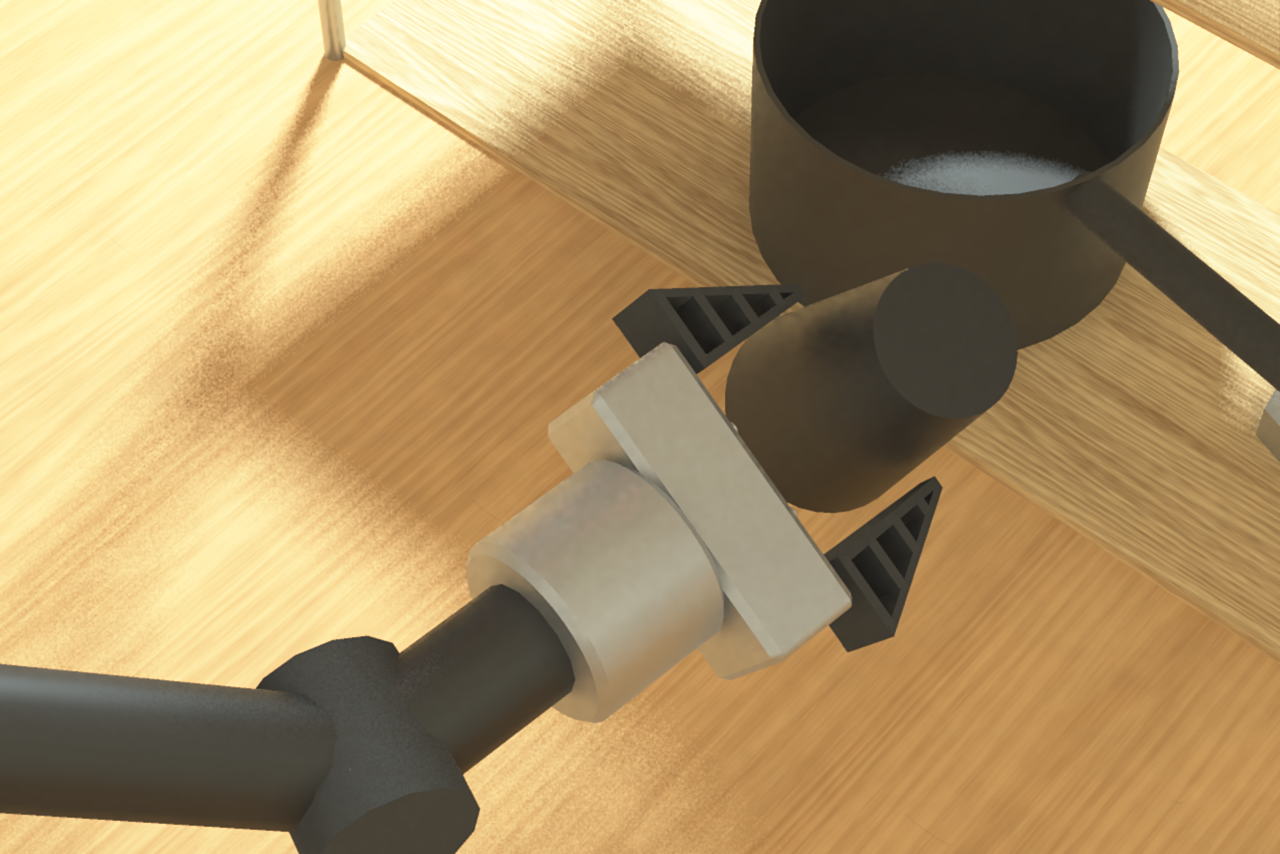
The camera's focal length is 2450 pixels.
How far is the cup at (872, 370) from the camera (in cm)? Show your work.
Real size ≈ 6.5 cm
Opposite edges: (822, 300), (932, 454)
Size in the image = √((932 - 822)² + (454 - 300)²) = 189 px
Distance = focal length × real size / size in the image = 2450 × 6.5 / 189 = 84.3 cm
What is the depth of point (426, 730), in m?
0.739
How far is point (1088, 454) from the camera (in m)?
1.148
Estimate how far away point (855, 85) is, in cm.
129.0
